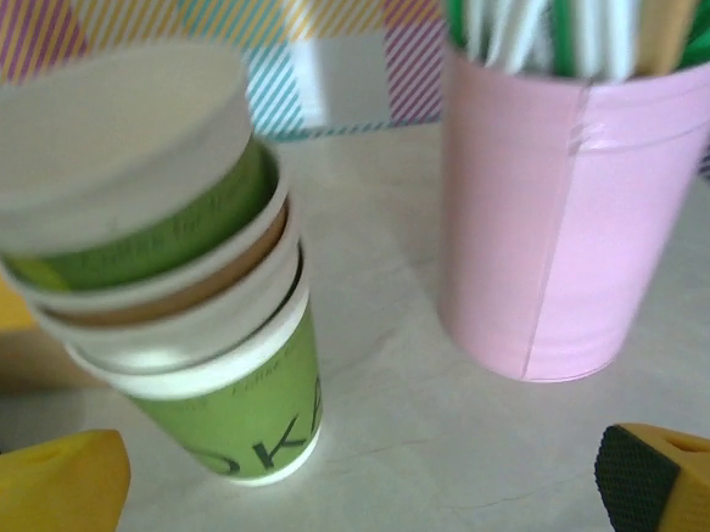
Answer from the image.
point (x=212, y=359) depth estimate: 14.6 cm
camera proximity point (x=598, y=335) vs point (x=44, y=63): point (x=598, y=335)
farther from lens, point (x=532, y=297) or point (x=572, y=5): point (x=532, y=297)
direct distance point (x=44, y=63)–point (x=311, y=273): 33.4 cm
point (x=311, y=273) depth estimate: 32.3 cm
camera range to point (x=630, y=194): 16.5 cm
